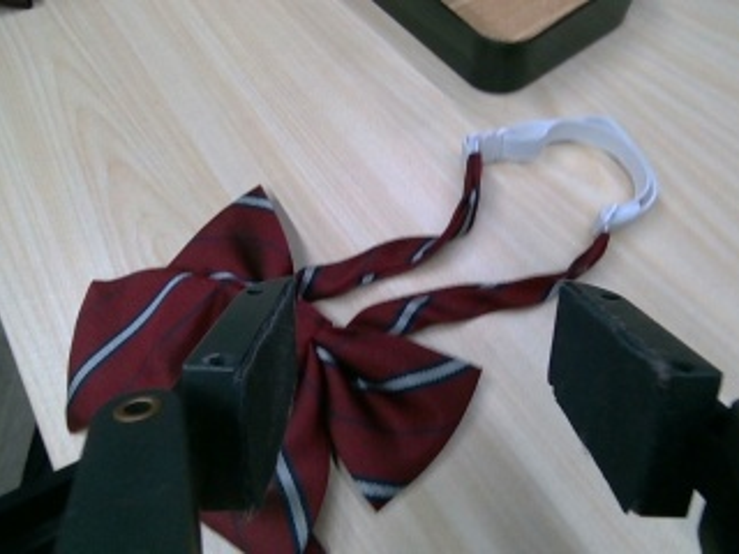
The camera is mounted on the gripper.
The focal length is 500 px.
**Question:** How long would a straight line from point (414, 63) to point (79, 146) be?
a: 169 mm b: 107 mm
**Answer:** a

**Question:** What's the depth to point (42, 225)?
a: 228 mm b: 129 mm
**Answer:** a

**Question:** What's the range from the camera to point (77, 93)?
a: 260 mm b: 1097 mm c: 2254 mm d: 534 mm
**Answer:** a

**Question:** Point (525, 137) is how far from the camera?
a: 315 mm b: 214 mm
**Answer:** b

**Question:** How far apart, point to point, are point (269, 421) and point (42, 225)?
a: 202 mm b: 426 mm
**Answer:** a

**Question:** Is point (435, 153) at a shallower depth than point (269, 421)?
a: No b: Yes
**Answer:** a

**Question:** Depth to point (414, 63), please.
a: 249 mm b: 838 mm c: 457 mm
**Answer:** a

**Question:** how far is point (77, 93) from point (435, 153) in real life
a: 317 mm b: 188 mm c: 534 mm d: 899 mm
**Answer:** b

